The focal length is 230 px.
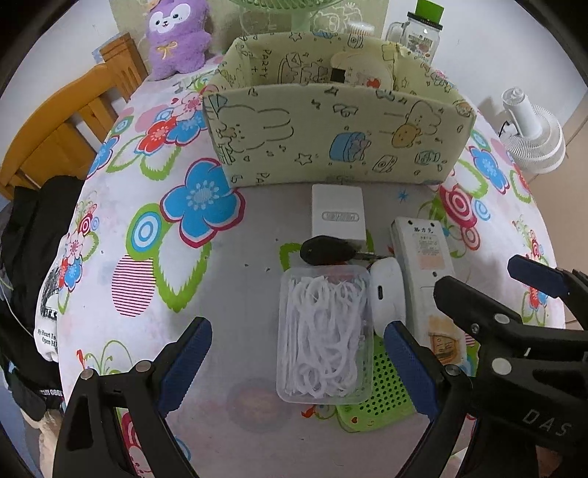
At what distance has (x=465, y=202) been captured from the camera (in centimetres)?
19.3

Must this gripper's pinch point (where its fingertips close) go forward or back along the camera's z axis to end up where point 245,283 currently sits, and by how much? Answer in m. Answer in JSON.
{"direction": "forward", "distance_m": 0.034}

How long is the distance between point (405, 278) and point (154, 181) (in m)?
0.254

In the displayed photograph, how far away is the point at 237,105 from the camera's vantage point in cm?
10.8

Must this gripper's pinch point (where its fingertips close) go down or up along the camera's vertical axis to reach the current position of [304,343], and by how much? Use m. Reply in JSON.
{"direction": "down", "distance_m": 0.019}

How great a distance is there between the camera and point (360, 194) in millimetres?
163

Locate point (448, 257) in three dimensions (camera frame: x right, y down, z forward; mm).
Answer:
(120, 0, 149)

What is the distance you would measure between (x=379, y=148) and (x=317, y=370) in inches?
6.22

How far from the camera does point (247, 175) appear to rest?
0.172m

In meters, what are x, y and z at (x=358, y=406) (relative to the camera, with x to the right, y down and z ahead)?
(0.043, 0.105, 0.128)

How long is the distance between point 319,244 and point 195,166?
6.10 inches

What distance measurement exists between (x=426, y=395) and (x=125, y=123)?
46.3 centimetres

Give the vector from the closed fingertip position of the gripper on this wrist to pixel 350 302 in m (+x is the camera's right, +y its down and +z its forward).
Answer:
(0.035, -0.005, 0.010)

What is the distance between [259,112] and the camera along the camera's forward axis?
114 millimetres

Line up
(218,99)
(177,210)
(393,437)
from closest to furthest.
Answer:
(218,99)
(393,437)
(177,210)

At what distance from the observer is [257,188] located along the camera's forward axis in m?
0.191

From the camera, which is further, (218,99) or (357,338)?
(357,338)

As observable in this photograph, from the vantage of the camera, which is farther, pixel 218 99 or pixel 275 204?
pixel 275 204

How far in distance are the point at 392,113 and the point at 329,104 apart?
0.137 ft

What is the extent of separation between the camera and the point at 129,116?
0.818 feet

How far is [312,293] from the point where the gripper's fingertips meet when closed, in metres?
0.020

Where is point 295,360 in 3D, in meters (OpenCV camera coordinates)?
(0.000, 0.065, 0.130)

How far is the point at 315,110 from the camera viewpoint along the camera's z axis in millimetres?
114

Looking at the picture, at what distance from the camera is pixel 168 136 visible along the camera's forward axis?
22.1cm

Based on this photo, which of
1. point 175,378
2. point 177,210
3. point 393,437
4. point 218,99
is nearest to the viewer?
point 175,378

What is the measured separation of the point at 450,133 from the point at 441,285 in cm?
11.7

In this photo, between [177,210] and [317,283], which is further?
[177,210]
